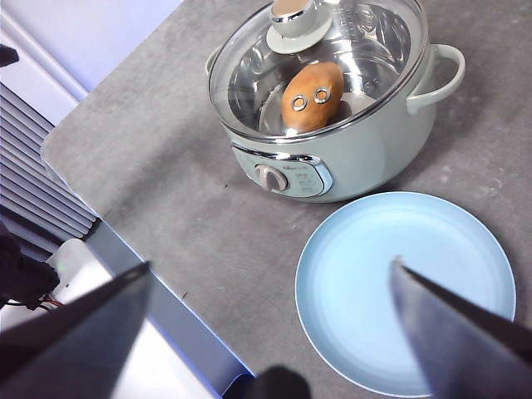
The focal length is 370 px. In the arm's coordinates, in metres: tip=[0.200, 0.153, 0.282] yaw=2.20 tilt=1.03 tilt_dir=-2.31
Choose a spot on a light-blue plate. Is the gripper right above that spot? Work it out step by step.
Light-blue plate: at (347, 317)
Spot straight below the gripper: (362, 394)
Error right in the image ≈ -0.005 m
Error up in the image ≈ 0.068 m
Image right, in the arm's axes = (cos(yaw), sin(yaw)) = (cos(2.20), sin(2.20)) = (-0.589, 0.808)
Image up, in the arm's axes = (-sin(yaw), cos(yaw)) = (-0.808, -0.589)
Move = error right · image right + error up · image up = -0.005 · (-0.589, 0.808) + 0.068 · (-0.808, -0.589) = (-0.052, -0.044) m
Target = tip + move = (0.200, 0.153) + (-0.052, -0.044) = (0.148, 0.109) m
Distance to move = √((-0.052)² + (-0.044)²) = 0.068 m
Lined up (within 0.02 m)? 0.068 ≥ 0.02, so no
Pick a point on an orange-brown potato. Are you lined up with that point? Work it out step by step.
Orange-brown potato: at (322, 74)
Spot straight below the gripper: (362, 394)
Error right in the image ≈ 0.009 m (measured parallel to the ground, though from here the point appears left of the landing spot)
Error up in the image ≈ 0.306 m
Image right, in the arm's axes = (cos(yaw), sin(yaw)) = (cos(2.20), sin(2.20)) = (-0.589, 0.808)
Image up, in the arm's axes = (-sin(yaw), cos(yaw)) = (-0.808, -0.589)
Move = error right · image right + error up · image up = 0.009 · (-0.589, 0.808) + 0.306 · (-0.808, -0.589) = (-0.253, -0.173) m
Target = tip + move = (0.200, 0.153) + (-0.253, -0.173) = (-0.053, -0.020) m
Distance to move = √((-0.253)² + (-0.173)²) = 0.306 m
Lined up (within 0.02 m)? 0.306 ≥ 0.02, so no
